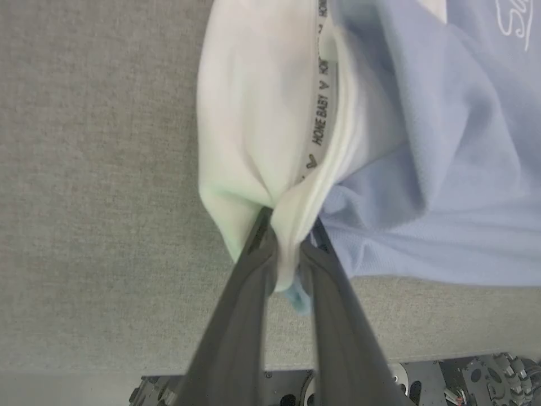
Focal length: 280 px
<question>In this picture, how far from the camera is point (193, 114), in centimeters?</question>
<answer>13</answer>
<question>I'd like the distance from the camera to point (492, 304). Give it in centimeters.</question>
<answer>22</answer>
<question>Tell me the distance from the camera to point (91, 246). Give it in centimeters.</question>
<answer>14</answer>
